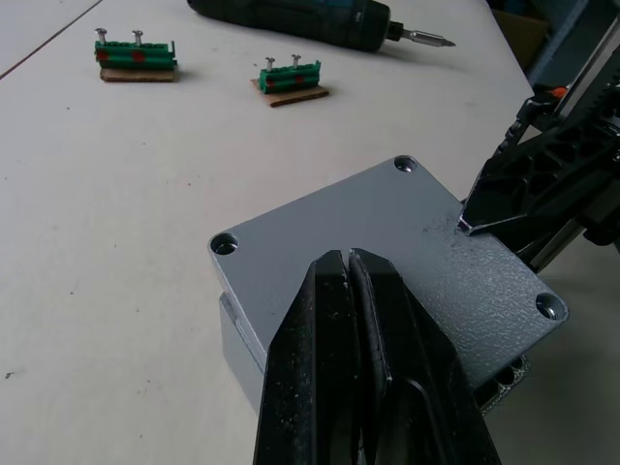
The depth at pixel (39, 362) is 134 mm.
Between pixel (89, 358) and pixel (263, 265), the one more in the foreground is pixel (263, 265).
From the lens, pixel (159, 320) is about 152 mm away.
From the viewpoint of this photo, pixel (234, 403) is 138 mm away.
Of the pair pixel (61, 78) and pixel (61, 371), the one farther out is pixel (61, 78).
